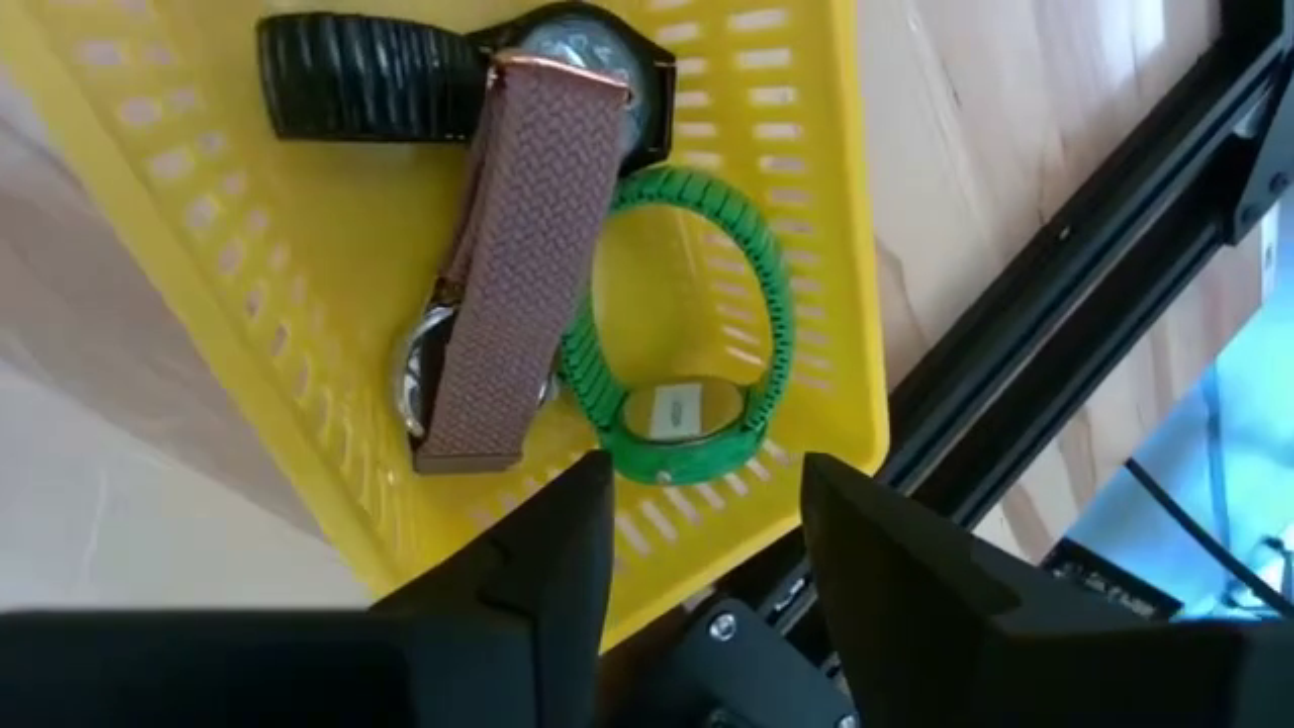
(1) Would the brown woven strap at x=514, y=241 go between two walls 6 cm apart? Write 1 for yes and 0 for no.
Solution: 1
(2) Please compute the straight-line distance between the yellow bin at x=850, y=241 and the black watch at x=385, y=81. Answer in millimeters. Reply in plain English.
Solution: Straight-line distance, the yellow bin at x=850, y=241 to the black watch at x=385, y=81: 90 mm.
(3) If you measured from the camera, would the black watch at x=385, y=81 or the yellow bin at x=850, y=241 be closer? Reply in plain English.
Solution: Measured from the camera, the closer of the black watch at x=385, y=81 and the yellow bin at x=850, y=241 is the black watch.
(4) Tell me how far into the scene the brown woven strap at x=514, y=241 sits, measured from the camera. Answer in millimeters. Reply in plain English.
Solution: The camera is separated from the brown woven strap at x=514, y=241 by 119 mm.
